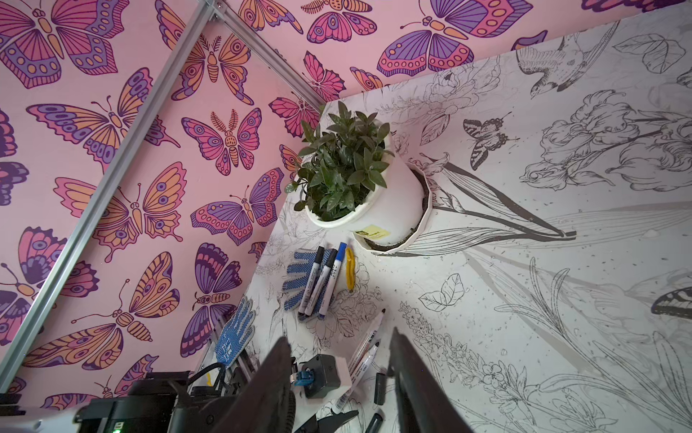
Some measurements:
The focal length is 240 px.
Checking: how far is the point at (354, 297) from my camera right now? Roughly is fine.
439 millimeters
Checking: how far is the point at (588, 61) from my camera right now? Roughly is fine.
319 millimeters
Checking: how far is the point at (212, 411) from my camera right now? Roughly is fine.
211 millimeters
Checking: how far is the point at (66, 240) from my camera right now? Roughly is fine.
537 millimeters
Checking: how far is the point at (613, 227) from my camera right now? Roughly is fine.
248 millimeters
